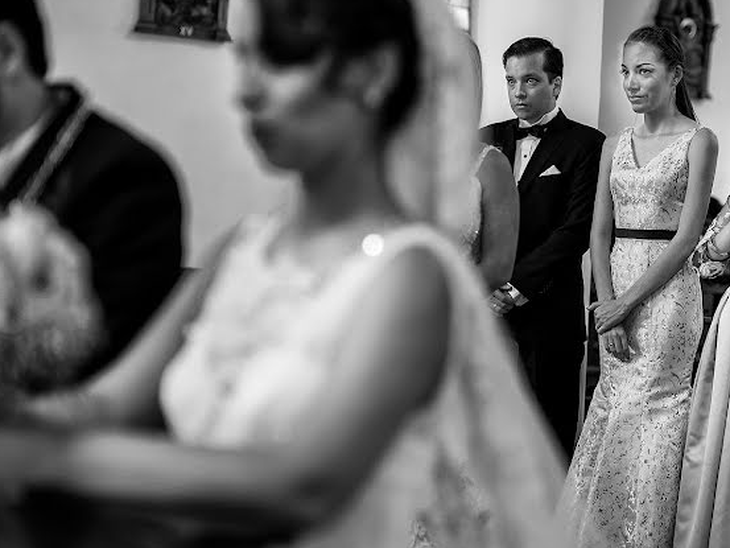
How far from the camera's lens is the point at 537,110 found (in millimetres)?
6374

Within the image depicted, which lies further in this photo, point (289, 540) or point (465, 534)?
point (465, 534)

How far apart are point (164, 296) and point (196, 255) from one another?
644 centimetres

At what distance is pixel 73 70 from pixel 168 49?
0.66 metres

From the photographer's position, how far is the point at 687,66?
12065 mm

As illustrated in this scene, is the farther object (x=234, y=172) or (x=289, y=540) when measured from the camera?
(x=234, y=172)

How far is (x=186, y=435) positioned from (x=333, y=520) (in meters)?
0.24

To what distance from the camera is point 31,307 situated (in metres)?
1.54

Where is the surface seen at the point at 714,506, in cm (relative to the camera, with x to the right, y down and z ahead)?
(124, 82, 513)

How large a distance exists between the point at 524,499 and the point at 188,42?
7248mm

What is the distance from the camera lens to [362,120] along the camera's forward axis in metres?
1.79

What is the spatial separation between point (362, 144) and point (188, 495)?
54cm

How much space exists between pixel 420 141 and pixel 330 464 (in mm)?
623

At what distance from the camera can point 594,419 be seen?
571cm

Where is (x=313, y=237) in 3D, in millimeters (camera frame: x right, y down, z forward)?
(-67, -48, 1893)

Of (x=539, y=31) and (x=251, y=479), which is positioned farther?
(x=539, y=31)

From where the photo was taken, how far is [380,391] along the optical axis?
61.8 inches

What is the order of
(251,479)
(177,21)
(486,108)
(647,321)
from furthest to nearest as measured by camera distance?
(486,108) → (177,21) → (647,321) → (251,479)

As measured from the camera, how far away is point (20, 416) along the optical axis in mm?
1593

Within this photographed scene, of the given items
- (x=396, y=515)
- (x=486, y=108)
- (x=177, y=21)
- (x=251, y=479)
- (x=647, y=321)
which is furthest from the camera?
(x=486, y=108)

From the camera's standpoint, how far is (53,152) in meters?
2.50

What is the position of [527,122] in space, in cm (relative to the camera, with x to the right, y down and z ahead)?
(73, -68, 652)

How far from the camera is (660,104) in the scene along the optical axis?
5507 mm
